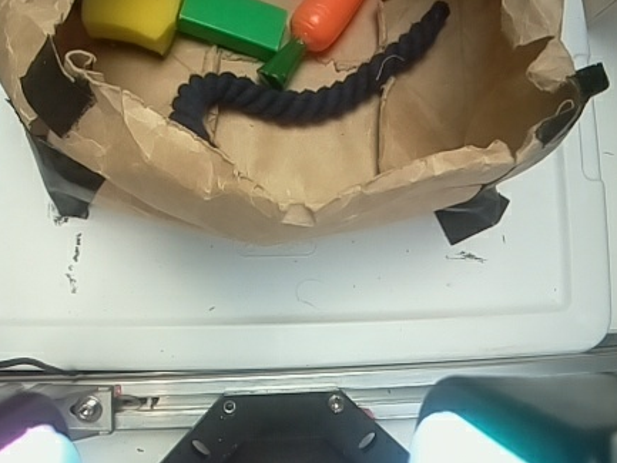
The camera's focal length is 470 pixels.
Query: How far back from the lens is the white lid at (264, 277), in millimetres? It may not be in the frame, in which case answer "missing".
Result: Approximately 283 mm
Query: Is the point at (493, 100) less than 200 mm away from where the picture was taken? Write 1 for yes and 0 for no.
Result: 0
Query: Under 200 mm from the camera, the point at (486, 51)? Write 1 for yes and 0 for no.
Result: 0
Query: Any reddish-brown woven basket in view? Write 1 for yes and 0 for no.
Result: 0
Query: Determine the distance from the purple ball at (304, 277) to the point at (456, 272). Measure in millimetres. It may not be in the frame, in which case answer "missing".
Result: missing
